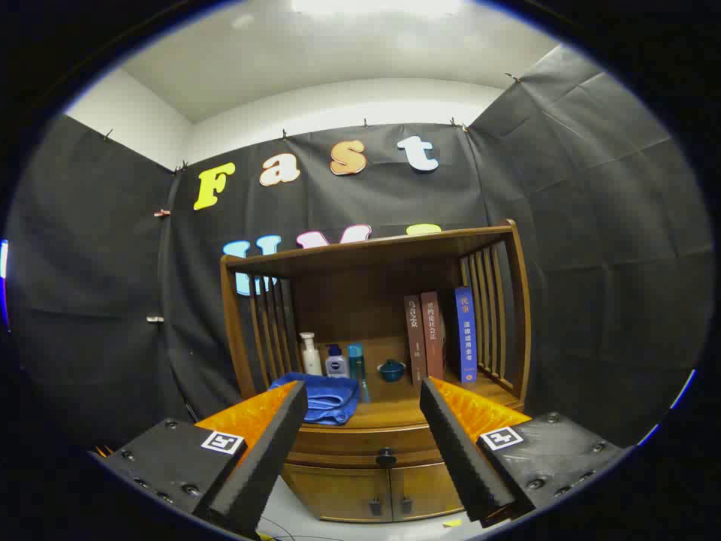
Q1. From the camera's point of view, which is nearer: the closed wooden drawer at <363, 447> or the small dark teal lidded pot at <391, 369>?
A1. the closed wooden drawer

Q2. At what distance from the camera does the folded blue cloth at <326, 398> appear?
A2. 0.423 meters

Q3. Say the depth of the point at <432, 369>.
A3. 0.543 meters

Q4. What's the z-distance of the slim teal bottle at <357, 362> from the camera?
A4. 0.594 meters

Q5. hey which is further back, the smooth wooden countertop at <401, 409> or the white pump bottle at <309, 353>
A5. the white pump bottle

